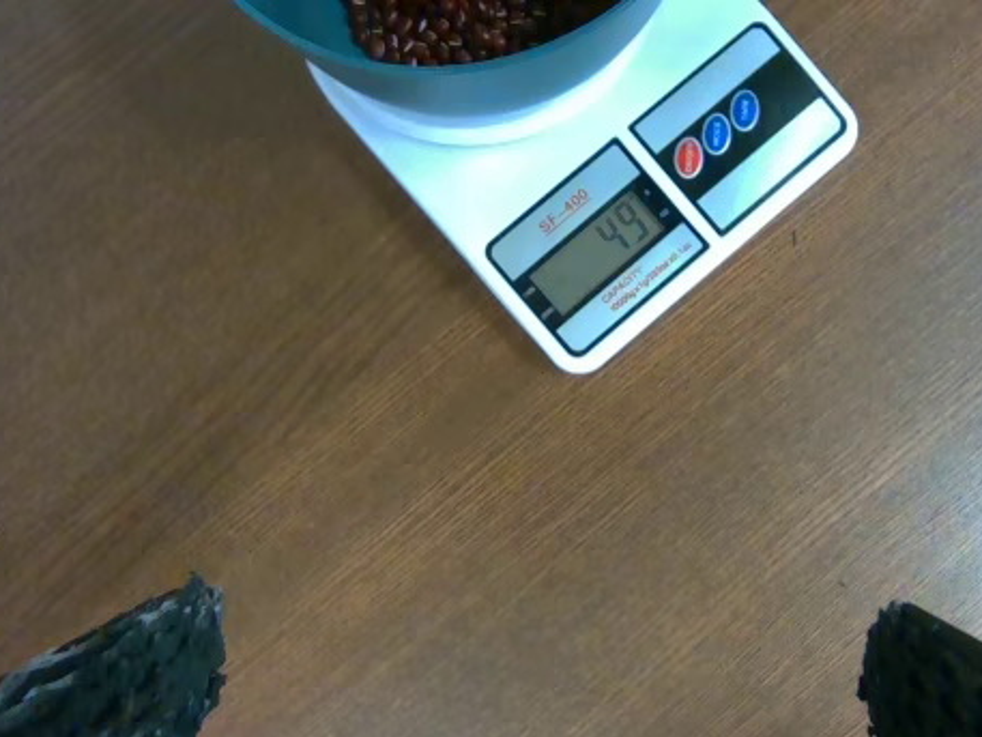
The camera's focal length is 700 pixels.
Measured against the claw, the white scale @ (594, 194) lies right.
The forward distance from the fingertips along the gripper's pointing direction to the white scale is twenty centimetres.
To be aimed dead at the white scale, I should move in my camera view up.
